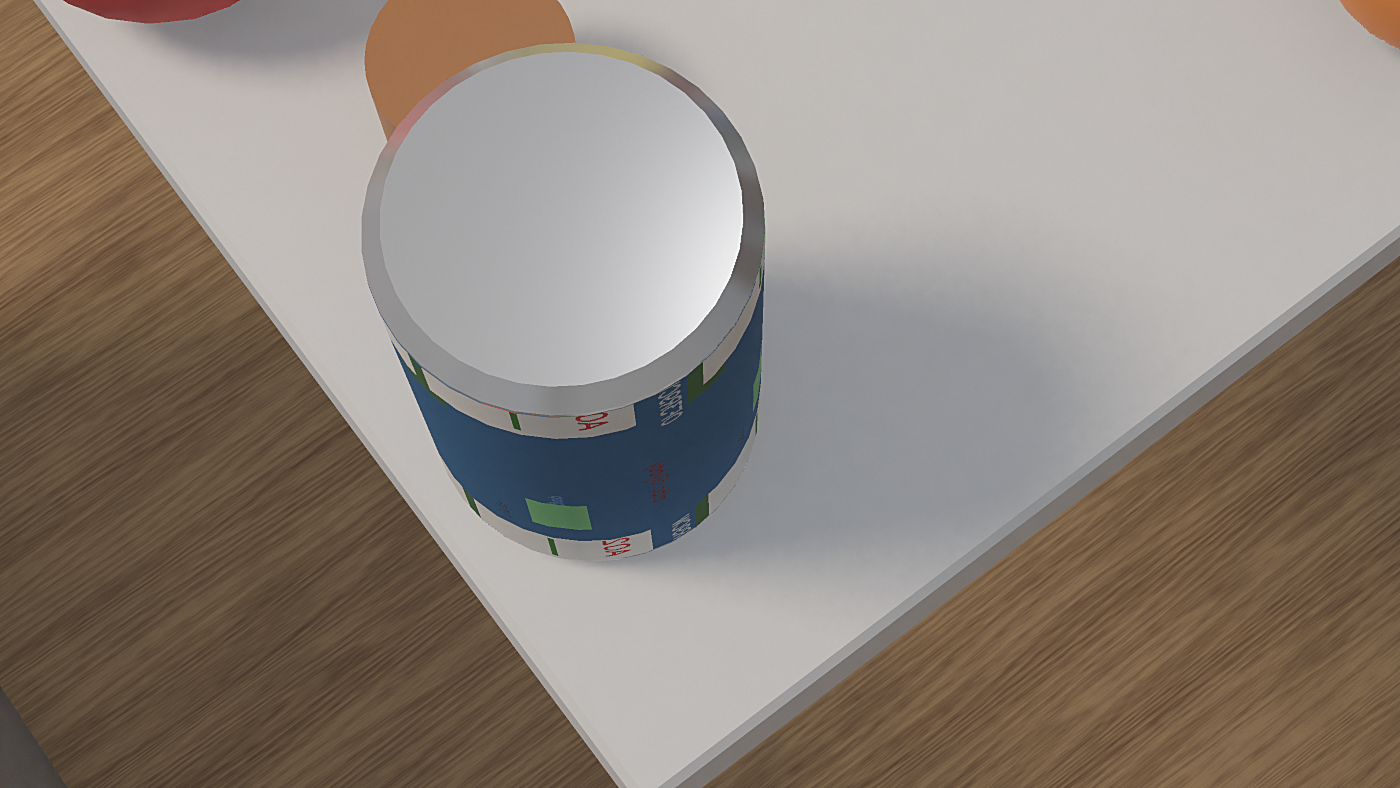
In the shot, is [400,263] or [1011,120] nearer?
[400,263]

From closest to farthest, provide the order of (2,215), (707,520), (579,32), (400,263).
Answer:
(400,263) < (707,520) < (579,32) < (2,215)

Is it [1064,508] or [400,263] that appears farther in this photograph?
[1064,508]

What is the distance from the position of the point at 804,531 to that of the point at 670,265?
11.5 centimetres

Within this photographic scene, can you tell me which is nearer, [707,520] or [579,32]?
[707,520]

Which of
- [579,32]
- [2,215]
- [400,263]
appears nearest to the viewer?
[400,263]

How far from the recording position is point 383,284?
40.0cm

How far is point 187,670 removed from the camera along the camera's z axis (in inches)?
50.89

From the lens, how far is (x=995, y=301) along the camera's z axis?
20.21 inches

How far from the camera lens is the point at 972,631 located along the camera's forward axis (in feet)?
4.241

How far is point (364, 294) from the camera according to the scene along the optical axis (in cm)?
51.6

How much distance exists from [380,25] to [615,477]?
132 millimetres

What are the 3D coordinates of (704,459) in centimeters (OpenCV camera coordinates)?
(0.1, 1.3, 45.2)

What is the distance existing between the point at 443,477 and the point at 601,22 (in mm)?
120

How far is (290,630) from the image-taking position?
1.299 metres

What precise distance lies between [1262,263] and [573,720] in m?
0.190

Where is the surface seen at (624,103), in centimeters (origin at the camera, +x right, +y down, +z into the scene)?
(-1.4, -5.4, 40.9)

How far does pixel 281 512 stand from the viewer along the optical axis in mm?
1323

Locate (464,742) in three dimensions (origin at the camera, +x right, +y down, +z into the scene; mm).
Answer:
(-135, 200, 1276)

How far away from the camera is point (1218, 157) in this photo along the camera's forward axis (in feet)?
1.720

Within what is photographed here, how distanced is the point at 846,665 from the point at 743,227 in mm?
135

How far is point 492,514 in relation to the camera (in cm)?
47.8

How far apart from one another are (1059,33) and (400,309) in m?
0.209
